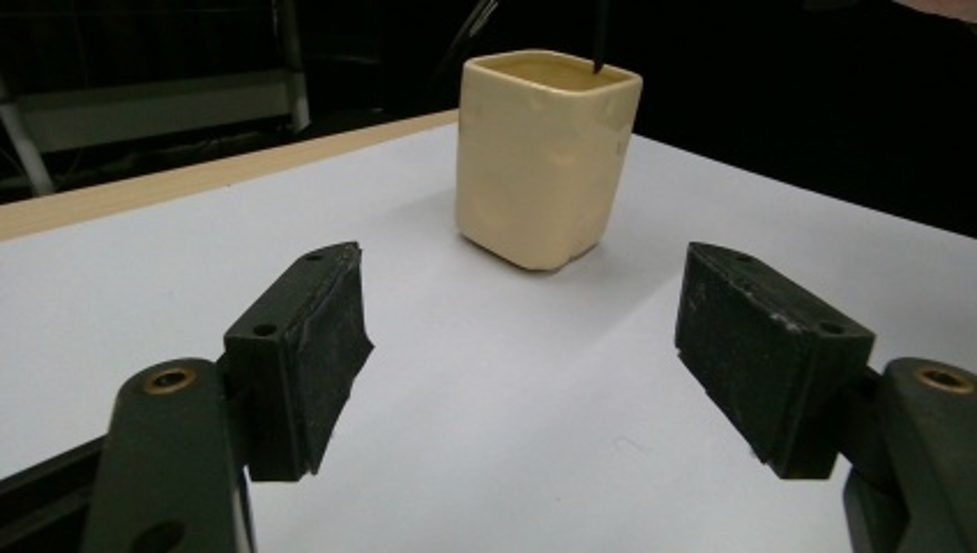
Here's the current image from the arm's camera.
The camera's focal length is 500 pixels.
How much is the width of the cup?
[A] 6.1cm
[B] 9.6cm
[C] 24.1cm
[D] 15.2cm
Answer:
[B]
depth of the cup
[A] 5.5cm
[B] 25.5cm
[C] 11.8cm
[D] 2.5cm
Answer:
[B]
